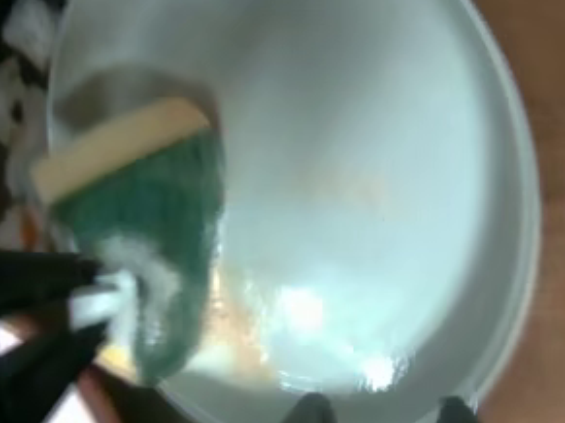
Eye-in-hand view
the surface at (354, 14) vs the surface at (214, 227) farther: the surface at (214, 227)
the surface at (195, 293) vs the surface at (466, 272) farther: the surface at (195, 293)
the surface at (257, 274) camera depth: 24.3 cm
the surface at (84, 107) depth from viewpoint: 26.5 cm
